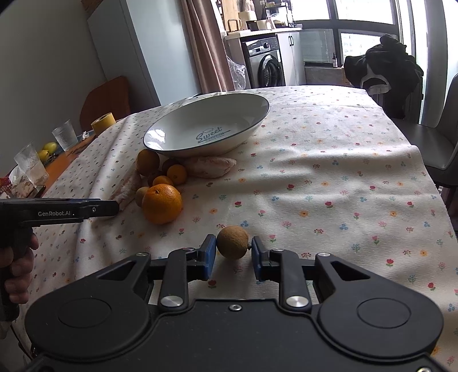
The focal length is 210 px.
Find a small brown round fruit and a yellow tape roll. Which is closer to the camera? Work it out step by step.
Small brown round fruit: pixel (232, 238), depth ≈ 13.7 cm
Yellow tape roll: pixel (107, 120), depth ≈ 56.4 cm
Compare the depths: 13.7 < 56.4
Closer to the camera: small brown round fruit
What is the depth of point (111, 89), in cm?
104.0
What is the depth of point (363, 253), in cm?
14.2
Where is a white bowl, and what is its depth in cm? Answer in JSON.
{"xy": [207, 127], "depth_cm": 36.7}
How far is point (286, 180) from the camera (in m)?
0.22
